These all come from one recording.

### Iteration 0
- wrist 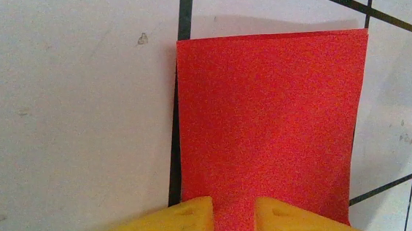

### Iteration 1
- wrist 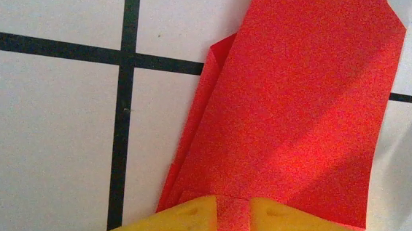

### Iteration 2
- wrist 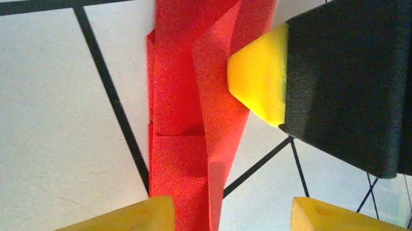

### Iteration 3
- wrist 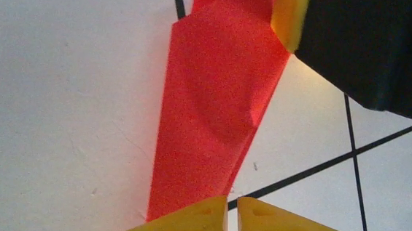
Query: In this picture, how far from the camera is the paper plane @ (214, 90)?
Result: 5.0 in
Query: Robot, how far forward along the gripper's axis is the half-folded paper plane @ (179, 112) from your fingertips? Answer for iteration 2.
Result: 1.8 in
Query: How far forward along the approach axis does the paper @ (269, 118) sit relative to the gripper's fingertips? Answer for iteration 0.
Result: 0.7 in
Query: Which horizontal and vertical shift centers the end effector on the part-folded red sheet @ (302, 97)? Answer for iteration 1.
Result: 1.1 in right and 1.0 in up
